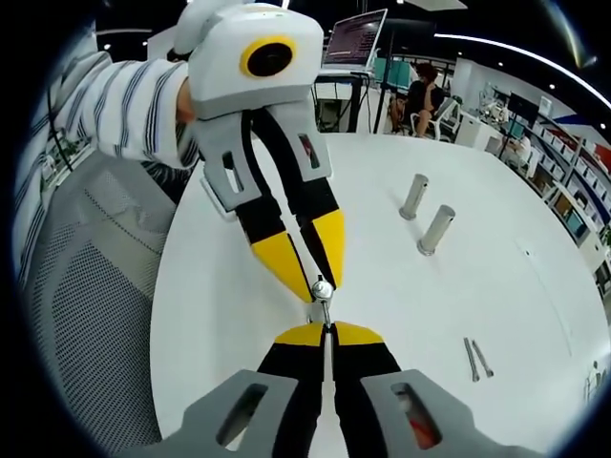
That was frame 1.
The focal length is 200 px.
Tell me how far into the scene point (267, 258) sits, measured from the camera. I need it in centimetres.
10.5 cm.
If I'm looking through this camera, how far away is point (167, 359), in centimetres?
12.0 cm.
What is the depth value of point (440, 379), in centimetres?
12.2 cm.
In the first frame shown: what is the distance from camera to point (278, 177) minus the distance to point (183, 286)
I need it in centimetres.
14.4 cm.
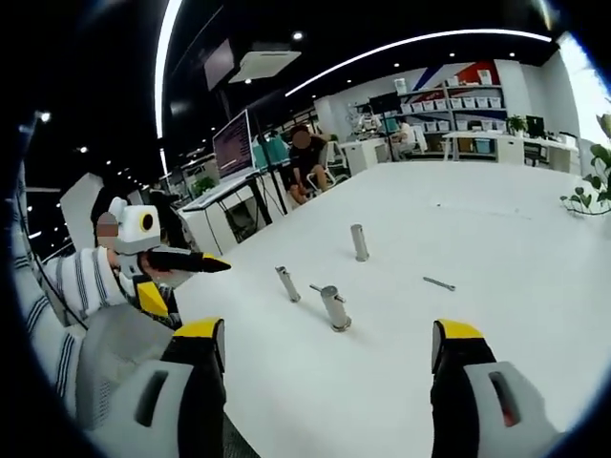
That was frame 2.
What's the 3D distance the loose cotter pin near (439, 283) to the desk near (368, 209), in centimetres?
33.1 cm.
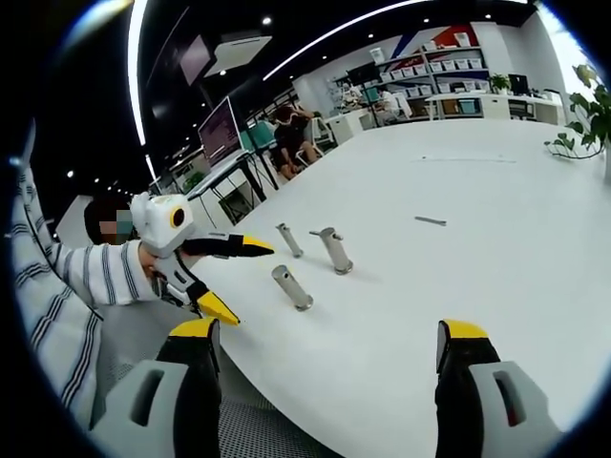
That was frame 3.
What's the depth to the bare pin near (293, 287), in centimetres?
22.2 cm.
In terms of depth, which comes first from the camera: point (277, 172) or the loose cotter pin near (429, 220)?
The loose cotter pin near (429, 220).
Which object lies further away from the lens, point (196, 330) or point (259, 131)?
Point (259, 131).
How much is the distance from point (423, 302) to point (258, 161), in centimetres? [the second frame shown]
203.1 cm.
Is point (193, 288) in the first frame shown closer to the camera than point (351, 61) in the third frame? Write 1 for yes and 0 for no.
1
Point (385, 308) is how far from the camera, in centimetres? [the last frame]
19.7 cm.
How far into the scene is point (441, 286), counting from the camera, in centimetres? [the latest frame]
18.6 cm.
